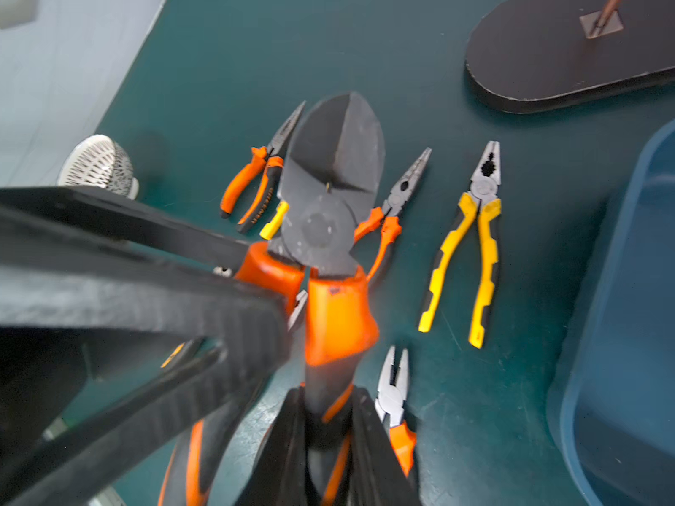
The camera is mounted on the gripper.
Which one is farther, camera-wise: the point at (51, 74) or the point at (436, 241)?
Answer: The point at (51, 74)
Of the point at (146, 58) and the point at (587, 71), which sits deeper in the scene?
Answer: The point at (146, 58)
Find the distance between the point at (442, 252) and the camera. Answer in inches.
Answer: 10.3 in
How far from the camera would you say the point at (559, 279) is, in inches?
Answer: 9.6 in
